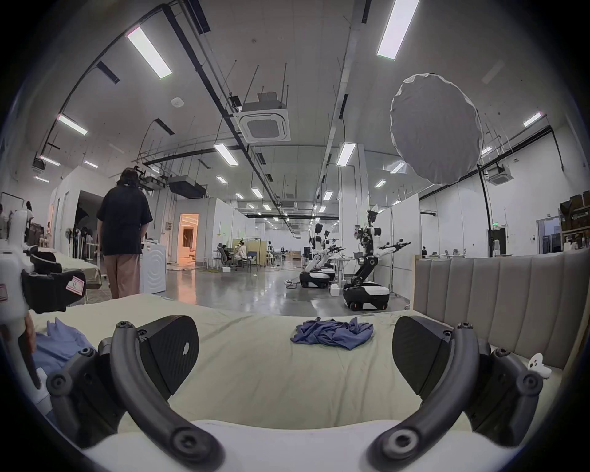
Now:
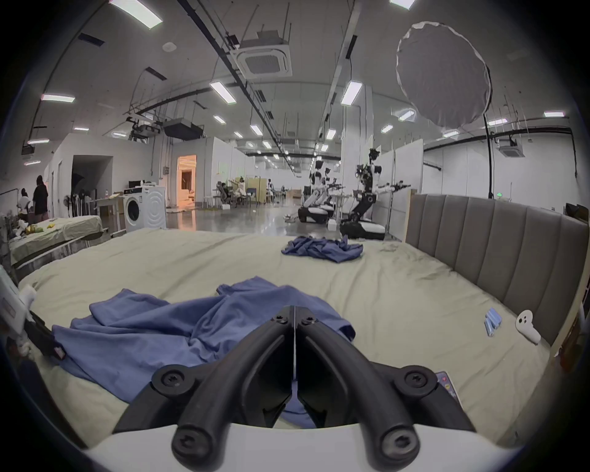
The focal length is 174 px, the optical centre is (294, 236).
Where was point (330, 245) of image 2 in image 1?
[340, 331]
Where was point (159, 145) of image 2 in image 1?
[163, 200]
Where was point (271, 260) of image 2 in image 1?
[281, 351]
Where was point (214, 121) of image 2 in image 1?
[217, 181]
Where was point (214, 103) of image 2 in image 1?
[217, 163]
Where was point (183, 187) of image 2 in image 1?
[185, 244]
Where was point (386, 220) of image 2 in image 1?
[388, 278]
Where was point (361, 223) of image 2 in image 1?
[365, 287]
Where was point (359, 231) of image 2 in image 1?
[363, 295]
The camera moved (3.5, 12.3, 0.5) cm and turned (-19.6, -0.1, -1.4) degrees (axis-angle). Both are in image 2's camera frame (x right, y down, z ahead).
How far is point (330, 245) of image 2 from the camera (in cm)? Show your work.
Match in image 1: (340, 331)
Lens distortion: too large to triangulate
Estimated depth ≈ 73.5 cm
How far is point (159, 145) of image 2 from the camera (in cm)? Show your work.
Match in image 1: (163, 200)
Lens distortion: too large to triangulate
Estimated depth ≈ 523.3 cm
